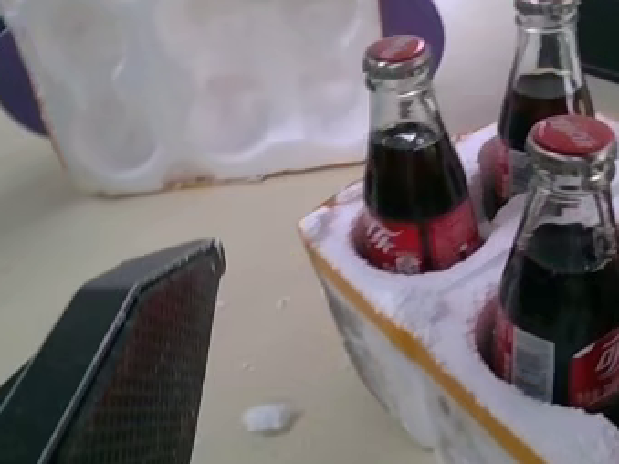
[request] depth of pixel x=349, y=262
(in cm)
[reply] 31.2
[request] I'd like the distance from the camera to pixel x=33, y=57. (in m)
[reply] 0.516
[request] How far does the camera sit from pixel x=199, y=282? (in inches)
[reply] 3.7
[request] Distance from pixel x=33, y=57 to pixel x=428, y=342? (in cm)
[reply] 38.1
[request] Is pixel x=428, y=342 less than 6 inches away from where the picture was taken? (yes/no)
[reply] no
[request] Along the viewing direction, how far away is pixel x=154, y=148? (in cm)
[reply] 55.5
